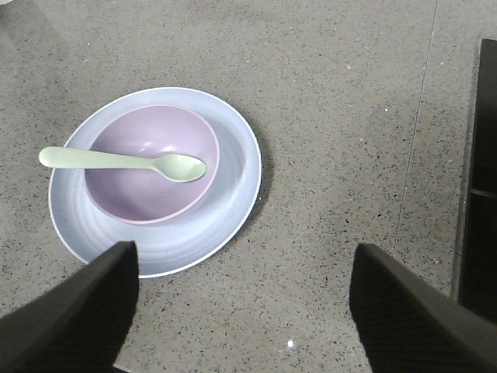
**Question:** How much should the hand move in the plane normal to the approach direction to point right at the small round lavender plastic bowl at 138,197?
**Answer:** 11.2 cm left, then 9.7 cm down

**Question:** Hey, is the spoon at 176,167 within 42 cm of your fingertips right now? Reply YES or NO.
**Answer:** YES

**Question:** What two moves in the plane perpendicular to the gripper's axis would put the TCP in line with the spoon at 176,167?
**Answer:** 7.3 cm left, then 6.9 cm down

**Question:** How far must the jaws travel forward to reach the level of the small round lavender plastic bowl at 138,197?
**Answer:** around 26.6 cm

